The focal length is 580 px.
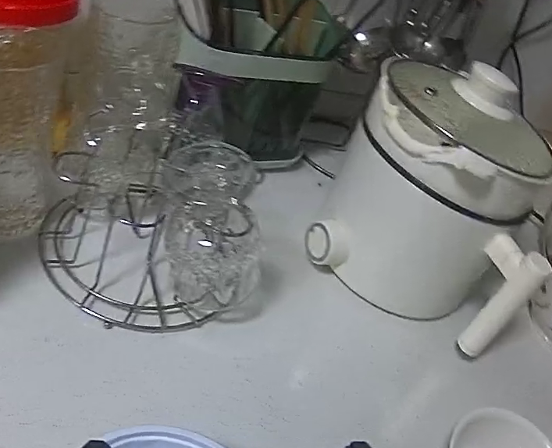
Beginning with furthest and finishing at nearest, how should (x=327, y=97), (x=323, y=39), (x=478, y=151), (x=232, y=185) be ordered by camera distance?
(x=327, y=97), (x=323, y=39), (x=478, y=151), (x=232, y=185)

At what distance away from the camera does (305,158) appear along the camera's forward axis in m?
0.673

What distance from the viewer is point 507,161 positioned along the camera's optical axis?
423 mm

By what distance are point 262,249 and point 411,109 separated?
0.613 ft

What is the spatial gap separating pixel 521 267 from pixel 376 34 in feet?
1.028

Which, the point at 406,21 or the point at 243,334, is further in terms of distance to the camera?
the point at 406,21

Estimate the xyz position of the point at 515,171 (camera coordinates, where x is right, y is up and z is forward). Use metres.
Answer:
(0.181, 0.045, 0.418)

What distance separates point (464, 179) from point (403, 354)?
0.534ft

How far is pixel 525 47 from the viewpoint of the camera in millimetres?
804

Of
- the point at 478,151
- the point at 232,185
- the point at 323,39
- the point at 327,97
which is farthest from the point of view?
the point at 327,97

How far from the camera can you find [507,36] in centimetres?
76.9

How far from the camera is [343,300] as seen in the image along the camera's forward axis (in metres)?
0.517

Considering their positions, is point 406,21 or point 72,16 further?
point 406,21

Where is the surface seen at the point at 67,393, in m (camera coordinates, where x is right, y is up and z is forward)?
(-0.137, -0.110, 0.357)

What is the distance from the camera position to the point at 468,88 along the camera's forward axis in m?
0.460

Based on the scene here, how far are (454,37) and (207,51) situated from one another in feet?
0.906

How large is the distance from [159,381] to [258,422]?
7.5 cm

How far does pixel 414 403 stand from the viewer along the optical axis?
45.3 cm

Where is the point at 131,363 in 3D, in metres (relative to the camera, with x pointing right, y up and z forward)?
(-0.101, -0.096, 0.393)

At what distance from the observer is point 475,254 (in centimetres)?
47.2

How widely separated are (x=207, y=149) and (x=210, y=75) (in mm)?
114

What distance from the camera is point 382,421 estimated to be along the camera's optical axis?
427 millimetres

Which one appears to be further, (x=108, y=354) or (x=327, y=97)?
(x=327, y=97)
